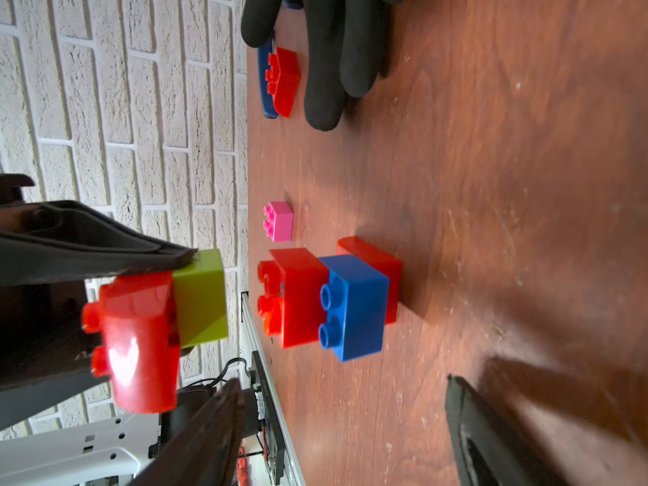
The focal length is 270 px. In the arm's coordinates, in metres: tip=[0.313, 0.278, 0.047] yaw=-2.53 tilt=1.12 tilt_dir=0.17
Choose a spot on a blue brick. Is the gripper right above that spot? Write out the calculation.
Blue brick: at (354, 307)
Going straight down, the gripper lands at: (429, 367)
Offset right in the image ≈ -0.008 m
Offset up in the image ≈ 0.025 m
Image right, in the arm's axes = (cos(yaw), sin(yaw)) = (cos(-2.53), sin(-2.53)) = (-0.819, -0.574)
Image up, in the arm's axes = (-sin(yaw), cos(yaw)) = (0.574, -0.819)
Move = offset right * image right + offset up * image up = -0.008 * (-0.819, -0.574) + 0.025 * (0.574, -0.819) = (0.021, -0.016) m
New position = tip + move = (0.313, 0.278) + (0.021, -0.016) = (0.334, 0.262) m
Distance to move = sqrt(0.021^2 + (-0.016)^2) = 0.026 m
Lined up (within 0.02 m)? 0.026 >= 0.02, so no
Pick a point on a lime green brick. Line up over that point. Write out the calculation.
Lime green brick: at (201, 295)
Going straight down, the gripper lands at: (429, 367)
Offset right in the image ≈ -0.052 m
Offset up in the image ≈ 0.025 m
Image right, in the arm's axes = (cos(yaw), sin(yaw)) = (cos(-2.53), sin(-2.53)) = (-0.819, -0.574)
Image up, in the arm's axes = (-sin(yaw), cos(yaw)) = (0.574, -0.819)
Move = offset right * image right + offset up * image up = -0.052 * (-0.819, -0.574) + 0.025 * (0.574, -0.819) = (0.057, 0.009) m
New position = tip + move = (0.313, 0.278) + (0.057, 0.009) = (0.370, 0.287) m
Distance to move = sqrt(0.057^2 + 0.009^2) = 0.058 m
Lined up to begin with (within 0.02 m)? 0.058 >= 0.02, so no
